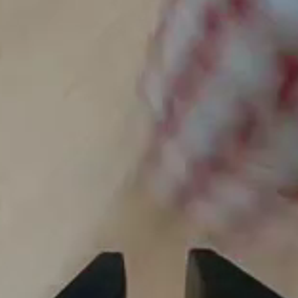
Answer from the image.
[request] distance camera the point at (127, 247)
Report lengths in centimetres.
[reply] about 17.6 centimetres
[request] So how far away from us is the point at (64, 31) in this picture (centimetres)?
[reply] about 21.1 centimetres
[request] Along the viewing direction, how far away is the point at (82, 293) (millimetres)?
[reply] about 85 millimetres
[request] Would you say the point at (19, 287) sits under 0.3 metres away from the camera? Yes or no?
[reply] yes
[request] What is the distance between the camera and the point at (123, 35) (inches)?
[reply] about 8.6 inches
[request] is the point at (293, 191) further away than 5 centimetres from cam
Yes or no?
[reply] yes
